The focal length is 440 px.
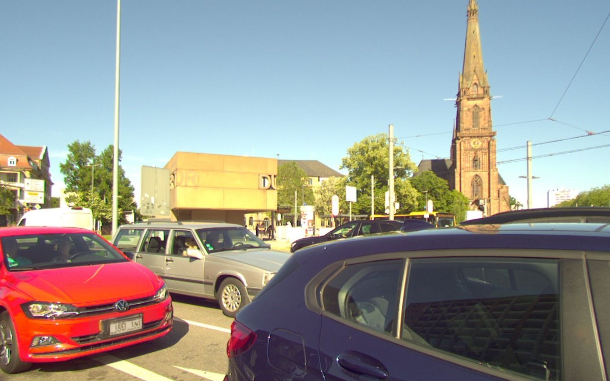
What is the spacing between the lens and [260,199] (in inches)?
1582

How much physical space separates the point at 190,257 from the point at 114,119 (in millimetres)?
11027

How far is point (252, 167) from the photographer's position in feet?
131

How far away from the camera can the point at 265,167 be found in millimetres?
40688

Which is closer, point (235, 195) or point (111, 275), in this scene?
point (111, 275)

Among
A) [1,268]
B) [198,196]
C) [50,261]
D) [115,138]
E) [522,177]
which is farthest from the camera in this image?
[198,196]

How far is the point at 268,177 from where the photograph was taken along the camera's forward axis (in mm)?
40788

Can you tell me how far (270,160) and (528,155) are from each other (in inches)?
827

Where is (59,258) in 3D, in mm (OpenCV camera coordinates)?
(-3364, 911, 5947)

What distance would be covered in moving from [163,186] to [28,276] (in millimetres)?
11013

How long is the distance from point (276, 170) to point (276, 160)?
34.3 inches

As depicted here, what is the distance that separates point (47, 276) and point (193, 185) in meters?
34.1

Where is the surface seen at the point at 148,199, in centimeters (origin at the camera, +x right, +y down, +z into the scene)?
(-520, 30, 1460)

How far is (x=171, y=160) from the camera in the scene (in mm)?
40904

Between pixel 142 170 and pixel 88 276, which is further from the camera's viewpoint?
pixel 142 170

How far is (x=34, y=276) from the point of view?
439 centimetres

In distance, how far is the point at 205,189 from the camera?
125 ft

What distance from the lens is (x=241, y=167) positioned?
39727 millimetres

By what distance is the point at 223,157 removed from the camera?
1541 inches

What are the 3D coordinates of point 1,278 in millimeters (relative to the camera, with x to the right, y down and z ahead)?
(-3158, 887, 4492)

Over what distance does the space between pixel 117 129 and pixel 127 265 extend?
12394 mm

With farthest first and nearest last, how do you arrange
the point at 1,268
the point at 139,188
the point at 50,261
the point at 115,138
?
the point at 115,138, the point at 139,188, the point at 50,261, the point at 1,268

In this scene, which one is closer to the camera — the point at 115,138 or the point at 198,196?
the point at 115,138
